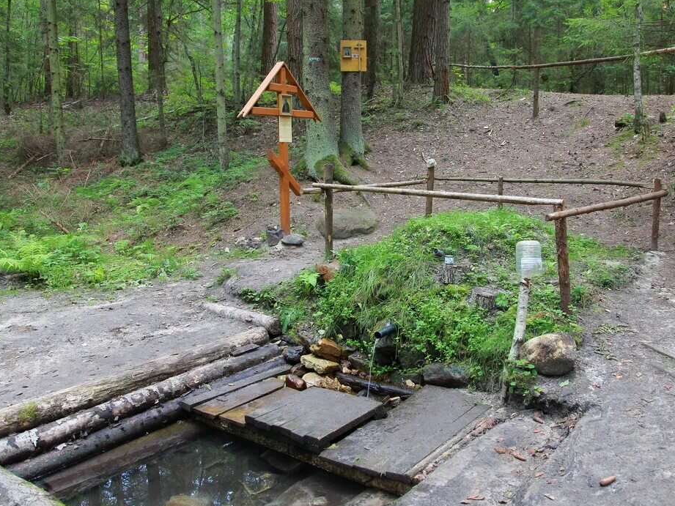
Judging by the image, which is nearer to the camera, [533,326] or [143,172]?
[533,326]

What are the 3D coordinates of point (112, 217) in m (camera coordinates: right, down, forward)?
(-4.99, -0.80, 12.98)

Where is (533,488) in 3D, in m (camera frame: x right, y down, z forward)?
(1.28, 1.53, 3.60)

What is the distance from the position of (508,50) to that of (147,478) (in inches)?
842

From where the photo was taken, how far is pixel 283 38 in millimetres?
20640

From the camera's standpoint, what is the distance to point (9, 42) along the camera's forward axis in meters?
17.7

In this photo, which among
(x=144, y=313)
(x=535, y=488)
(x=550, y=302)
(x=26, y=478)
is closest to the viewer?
(x=535, y=488)

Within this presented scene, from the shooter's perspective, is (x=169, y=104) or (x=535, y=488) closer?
(x=535, y=488)

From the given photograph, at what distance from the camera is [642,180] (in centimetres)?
1039

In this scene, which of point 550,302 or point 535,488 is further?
point 550,302

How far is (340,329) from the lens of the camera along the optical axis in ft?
22.7

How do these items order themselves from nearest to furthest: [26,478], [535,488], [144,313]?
1. [535,488]
2. [26,478]
3. [144,313]

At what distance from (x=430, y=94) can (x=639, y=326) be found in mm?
12835

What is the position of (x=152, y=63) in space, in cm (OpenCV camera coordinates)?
(-613, -631, 1927)

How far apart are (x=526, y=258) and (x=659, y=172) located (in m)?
7.42

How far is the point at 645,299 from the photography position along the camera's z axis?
6332 mm

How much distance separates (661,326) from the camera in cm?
565

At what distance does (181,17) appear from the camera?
16.7 meters

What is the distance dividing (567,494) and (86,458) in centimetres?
401

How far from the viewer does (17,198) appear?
14.3 meters

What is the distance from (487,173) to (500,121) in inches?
145

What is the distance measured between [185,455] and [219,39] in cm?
1016

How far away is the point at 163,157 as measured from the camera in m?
16.0
